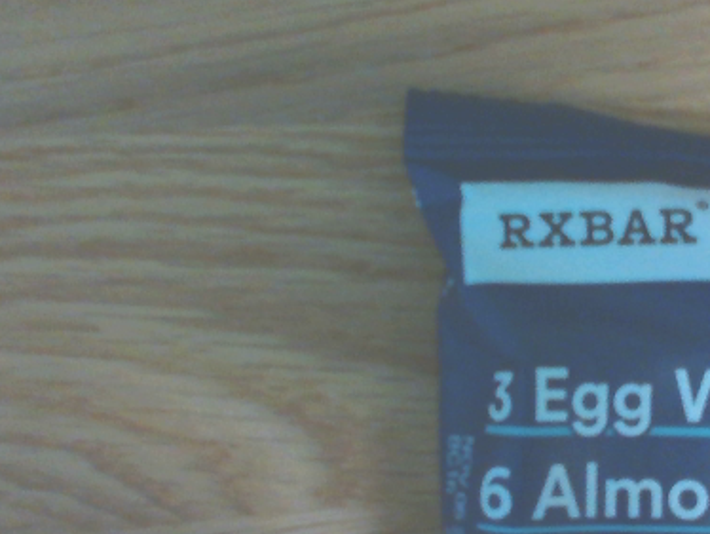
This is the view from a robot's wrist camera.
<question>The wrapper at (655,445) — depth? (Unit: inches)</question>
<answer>5.5</answer>
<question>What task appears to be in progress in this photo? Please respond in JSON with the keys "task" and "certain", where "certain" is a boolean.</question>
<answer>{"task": "No action is visible; the camera may be viewing a packaged item on a wooden surface in order to pick it up.", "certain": false}</answer>
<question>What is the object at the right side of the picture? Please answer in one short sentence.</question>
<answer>It is an RXBAR snack bar in its wrapper.</answer>
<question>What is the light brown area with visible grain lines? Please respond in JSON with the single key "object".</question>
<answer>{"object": "wood-grain surface"}</answer>
